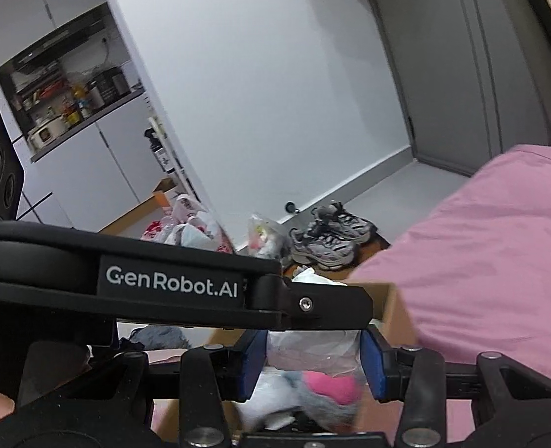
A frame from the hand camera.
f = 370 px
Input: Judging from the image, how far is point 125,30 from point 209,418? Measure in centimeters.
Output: 133.7 centimeters
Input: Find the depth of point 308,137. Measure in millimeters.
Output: 1421 millimeters
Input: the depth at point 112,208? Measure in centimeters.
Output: 237.1 centimeters
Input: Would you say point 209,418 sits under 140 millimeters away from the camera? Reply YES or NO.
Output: YES
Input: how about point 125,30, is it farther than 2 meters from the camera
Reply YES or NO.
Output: NO
